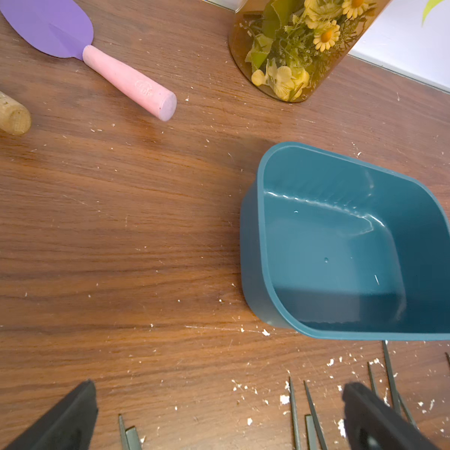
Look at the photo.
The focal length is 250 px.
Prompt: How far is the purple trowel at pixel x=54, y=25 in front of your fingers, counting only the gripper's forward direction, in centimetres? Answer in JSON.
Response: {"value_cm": 25}

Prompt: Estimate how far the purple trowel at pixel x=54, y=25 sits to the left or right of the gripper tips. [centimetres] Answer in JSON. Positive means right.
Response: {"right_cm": -16}

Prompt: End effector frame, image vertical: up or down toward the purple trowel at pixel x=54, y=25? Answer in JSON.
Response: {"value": "up"}

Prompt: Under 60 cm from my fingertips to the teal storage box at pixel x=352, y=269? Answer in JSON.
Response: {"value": true}

